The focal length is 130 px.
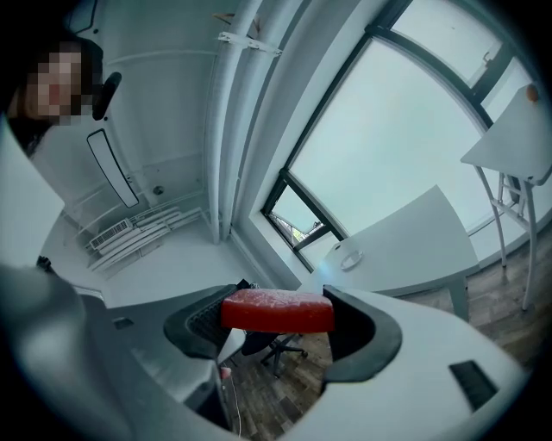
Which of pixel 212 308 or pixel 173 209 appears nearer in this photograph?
pixel 212 308

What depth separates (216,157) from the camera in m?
0.97

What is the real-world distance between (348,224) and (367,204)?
0.31m

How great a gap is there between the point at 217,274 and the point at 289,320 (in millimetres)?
2819

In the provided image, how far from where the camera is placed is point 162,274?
2.00m

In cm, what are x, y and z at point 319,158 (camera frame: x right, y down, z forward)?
(42.9, -63.1, 119.7)

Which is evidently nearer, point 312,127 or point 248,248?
point 312,127

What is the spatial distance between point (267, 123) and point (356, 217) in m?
1.25

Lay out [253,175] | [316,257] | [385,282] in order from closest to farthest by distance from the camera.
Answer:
[385,282] → [253,175] → [316,257]

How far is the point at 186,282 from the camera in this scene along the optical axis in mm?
2112

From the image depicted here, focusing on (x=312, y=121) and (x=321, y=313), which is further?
(x=312, y=121)

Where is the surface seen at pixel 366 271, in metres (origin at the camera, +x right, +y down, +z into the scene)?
(0.365, 0.207, 0.446)

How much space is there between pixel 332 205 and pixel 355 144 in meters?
0.65

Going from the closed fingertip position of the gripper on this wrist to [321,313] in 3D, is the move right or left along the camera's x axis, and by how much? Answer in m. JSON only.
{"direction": "right", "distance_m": 0.036}

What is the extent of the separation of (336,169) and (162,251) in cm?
335.1

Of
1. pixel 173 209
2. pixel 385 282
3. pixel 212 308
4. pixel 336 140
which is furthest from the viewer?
pixel 173 209

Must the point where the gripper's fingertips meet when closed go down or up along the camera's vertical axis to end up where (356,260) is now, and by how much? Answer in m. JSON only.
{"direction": "down", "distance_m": 0.146}

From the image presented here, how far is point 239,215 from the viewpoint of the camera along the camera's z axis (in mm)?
2366

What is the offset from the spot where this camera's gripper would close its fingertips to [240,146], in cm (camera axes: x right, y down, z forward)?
(-32.0, -71.7, 94.6)

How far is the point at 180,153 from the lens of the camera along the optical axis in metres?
1.72

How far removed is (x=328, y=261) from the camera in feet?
2.93

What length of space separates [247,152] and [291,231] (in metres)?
1.47

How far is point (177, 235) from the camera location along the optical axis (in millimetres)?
2428

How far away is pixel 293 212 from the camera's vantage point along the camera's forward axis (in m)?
2.01

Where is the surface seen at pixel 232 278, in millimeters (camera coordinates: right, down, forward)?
(-906, 1186, 2460)

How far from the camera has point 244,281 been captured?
1757mm

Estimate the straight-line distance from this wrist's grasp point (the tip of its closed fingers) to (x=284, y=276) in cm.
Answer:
235.4
